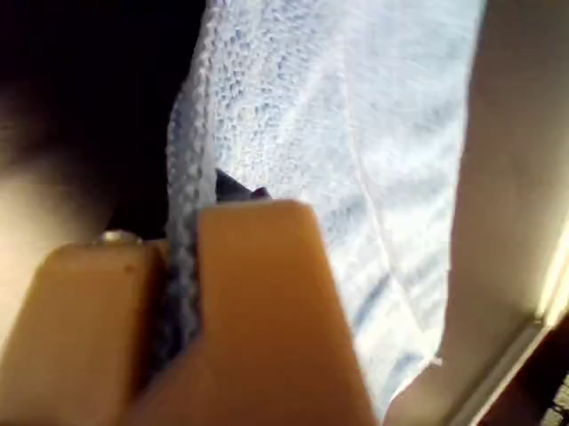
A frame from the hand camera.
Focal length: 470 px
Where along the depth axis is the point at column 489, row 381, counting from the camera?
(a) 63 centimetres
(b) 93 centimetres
(a)
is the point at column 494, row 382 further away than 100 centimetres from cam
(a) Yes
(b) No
(b)
